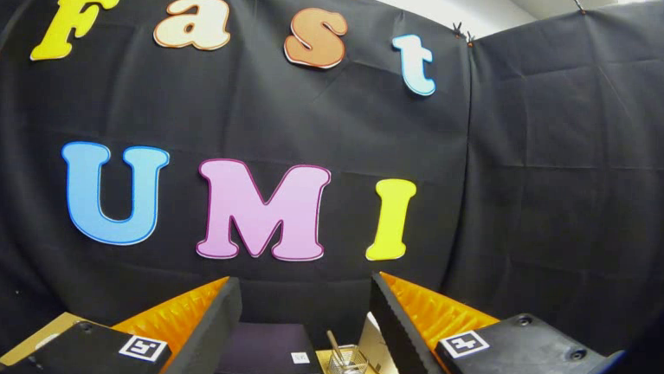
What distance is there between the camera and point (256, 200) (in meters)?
0.74

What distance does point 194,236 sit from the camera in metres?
0.68

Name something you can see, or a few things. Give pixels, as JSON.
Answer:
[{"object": "small wire mesh holder", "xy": [351, 366]}]

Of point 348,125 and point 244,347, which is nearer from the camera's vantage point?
point 244,347

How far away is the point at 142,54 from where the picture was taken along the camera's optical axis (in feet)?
1.89

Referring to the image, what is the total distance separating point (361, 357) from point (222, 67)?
106.2 cm

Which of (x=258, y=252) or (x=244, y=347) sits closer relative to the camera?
(x=244, y=347)

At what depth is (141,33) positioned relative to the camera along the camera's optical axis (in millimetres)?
560

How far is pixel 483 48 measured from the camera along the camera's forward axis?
1007 millimetres

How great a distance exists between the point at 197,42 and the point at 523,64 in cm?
120.2

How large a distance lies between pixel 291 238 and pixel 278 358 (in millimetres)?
401

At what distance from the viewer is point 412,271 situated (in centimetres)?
95.5

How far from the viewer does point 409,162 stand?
92.9 cm

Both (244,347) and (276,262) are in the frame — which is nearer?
(244,347)

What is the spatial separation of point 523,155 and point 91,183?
1389 mm

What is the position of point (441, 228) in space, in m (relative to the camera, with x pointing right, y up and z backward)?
(0.420, -0.188, -1.001)

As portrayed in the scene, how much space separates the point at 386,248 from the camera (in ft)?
2.96

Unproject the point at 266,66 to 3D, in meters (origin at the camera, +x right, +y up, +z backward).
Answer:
(-0.190, 0.404, -0.730)
